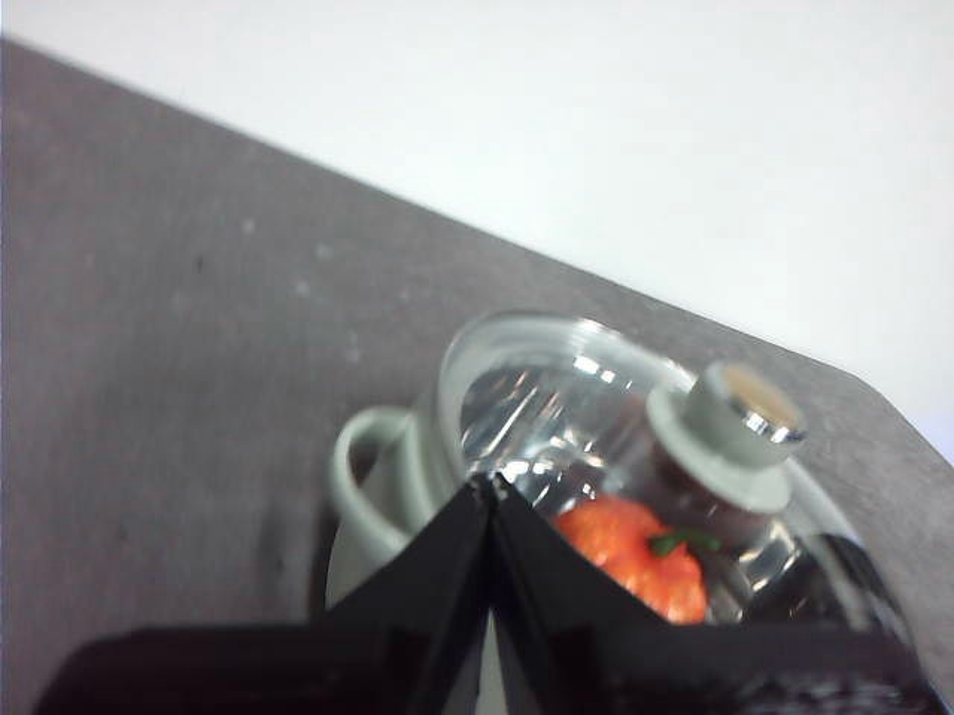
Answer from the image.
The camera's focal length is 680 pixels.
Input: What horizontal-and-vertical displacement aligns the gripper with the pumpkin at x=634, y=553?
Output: 0.065 m right, then 0.115 m down.
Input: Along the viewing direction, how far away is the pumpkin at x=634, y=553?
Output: 0.302 m.
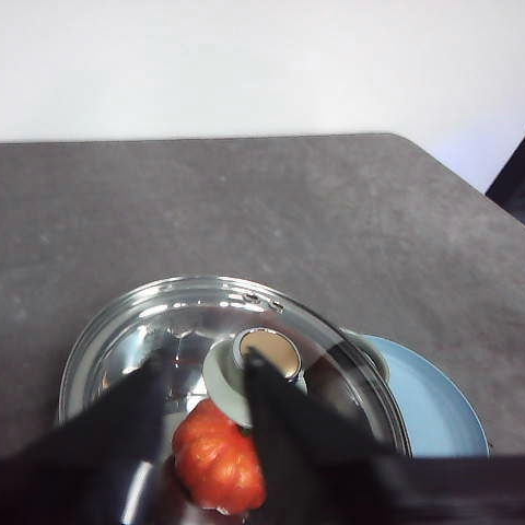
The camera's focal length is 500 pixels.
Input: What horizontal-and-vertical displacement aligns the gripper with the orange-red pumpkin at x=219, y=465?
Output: 0.009 m right, then 0.172 m down.
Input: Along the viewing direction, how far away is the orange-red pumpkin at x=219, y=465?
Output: 0.333 m.
